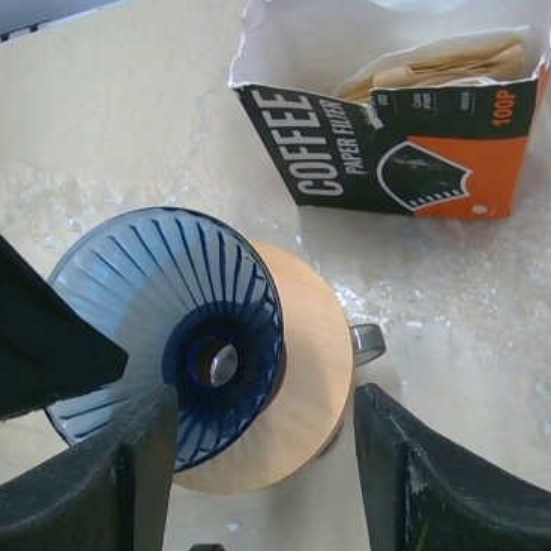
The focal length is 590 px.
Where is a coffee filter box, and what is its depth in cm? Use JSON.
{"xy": [388, 90], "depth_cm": 24.8}
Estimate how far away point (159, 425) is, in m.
0.124
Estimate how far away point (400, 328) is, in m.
0.354
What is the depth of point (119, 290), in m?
0.240
